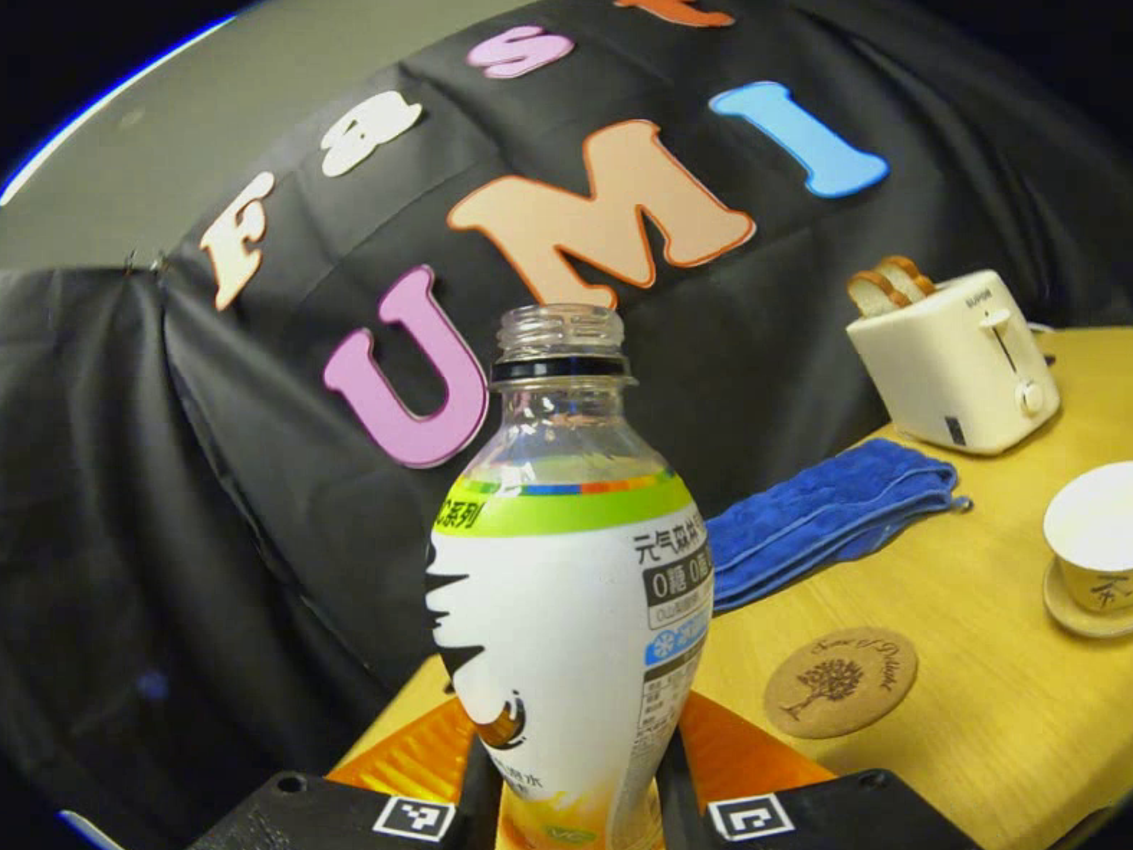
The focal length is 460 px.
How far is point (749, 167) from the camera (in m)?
0.484
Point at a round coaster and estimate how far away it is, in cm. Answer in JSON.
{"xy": [841, 683], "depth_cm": 19.1}
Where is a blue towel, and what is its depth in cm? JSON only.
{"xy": [841, 506], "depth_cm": 32.6}
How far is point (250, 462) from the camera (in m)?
0.638
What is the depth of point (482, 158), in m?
0.546
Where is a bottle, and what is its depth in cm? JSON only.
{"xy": [572, 586], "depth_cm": 7.1}
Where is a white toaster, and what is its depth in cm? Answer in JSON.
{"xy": [949, 353], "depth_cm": 26.7}
